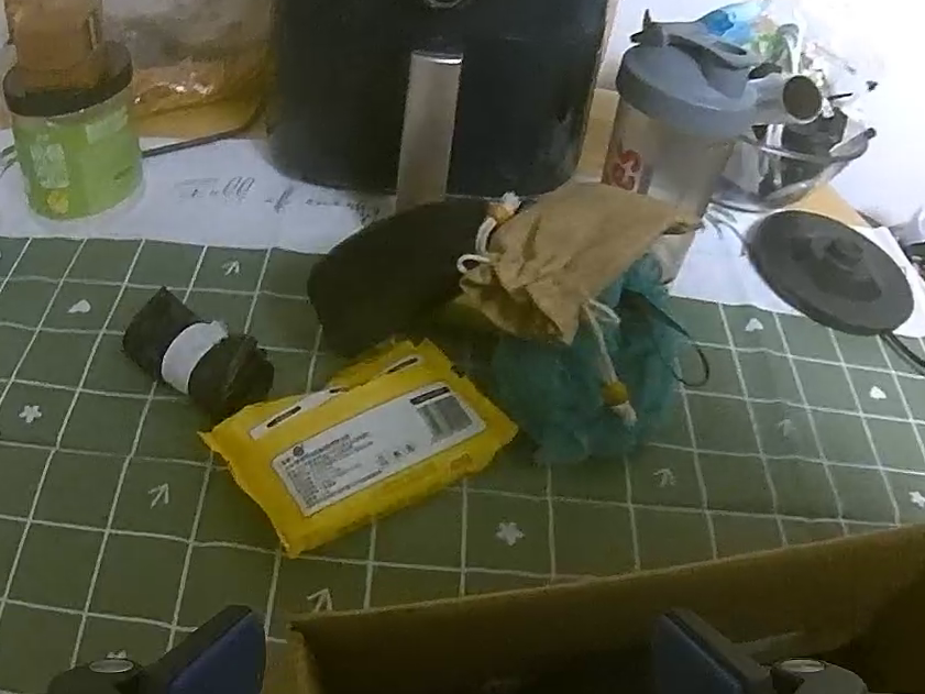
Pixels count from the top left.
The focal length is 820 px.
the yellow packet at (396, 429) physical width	0.078 m
